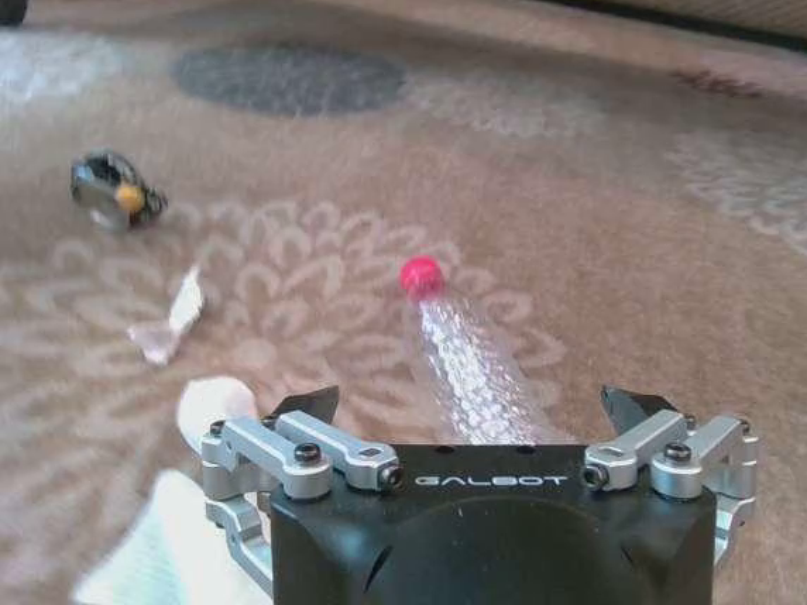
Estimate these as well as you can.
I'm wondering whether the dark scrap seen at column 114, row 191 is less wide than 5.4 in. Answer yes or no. yes
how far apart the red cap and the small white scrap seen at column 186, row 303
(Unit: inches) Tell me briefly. Roughly 6.7 in.
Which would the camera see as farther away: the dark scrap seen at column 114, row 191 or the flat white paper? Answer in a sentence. It would be the dark scrap.
